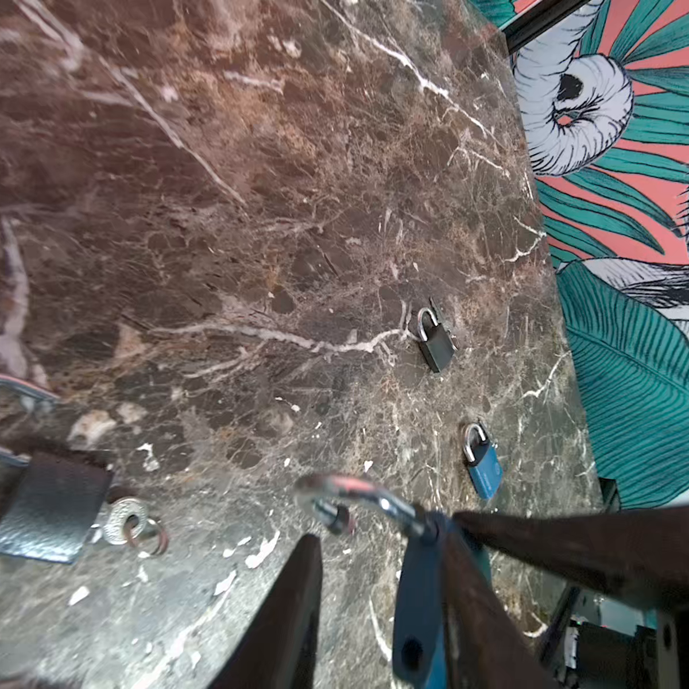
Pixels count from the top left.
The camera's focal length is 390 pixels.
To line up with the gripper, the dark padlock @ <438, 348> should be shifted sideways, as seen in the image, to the left.
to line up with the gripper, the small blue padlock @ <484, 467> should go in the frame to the left.
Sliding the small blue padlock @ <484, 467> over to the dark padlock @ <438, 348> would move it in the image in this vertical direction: up.
